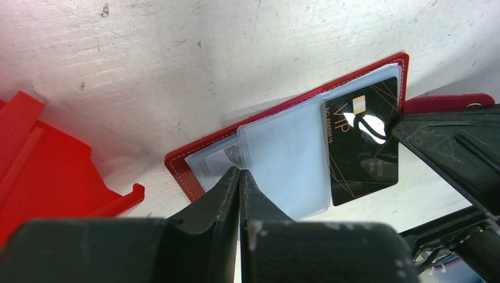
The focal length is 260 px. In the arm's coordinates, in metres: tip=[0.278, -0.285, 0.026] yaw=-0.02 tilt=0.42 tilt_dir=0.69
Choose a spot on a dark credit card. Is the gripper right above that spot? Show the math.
Dark credit card: pixel (361, 111)
Spot straight below the gripper: (234, 161)
Error right in the picture ≈ 0.087 m
Error up in the picture ≈ 0.022 m
Picture right, in the arm's axes = (cos(yaw), sin(yaw)) = (cos(-0.02), sin(-0.02)) = (1.000, -0.020)
Picture up, in the arm's axes = (-sin(yaw), cos(yaw)) = (0.020, 1.000)
Move = error right · picture right + error up · picture up = 0.087 · (1.000, -0.020) + 0.022 · (0.020, 1.000) = (0.087, 0.020) m
Target = tip + move = (0.278, -0.285) + (0.087, 0.020) = (0.365, -0.265) m
Distance to move = √(0.087² + 0.020²) = 0.089 m
Lined up (within 0.02 m)? 0.089 ≥ 0.02, so no
